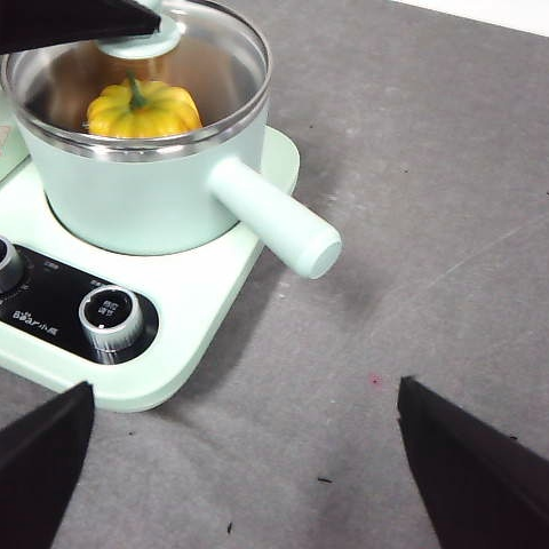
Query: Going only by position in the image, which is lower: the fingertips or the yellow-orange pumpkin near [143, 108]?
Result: The fingertips are lower in the image.
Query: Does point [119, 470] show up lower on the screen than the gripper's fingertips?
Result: Yes.
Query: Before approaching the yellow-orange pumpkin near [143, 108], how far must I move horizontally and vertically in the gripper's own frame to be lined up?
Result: Move 6.8 centimetres to the left and 5.0 centimetres up.
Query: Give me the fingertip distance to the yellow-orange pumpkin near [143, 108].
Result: Around 27.0 centimetres to the yellow-orange pumpkin near [143, 108].
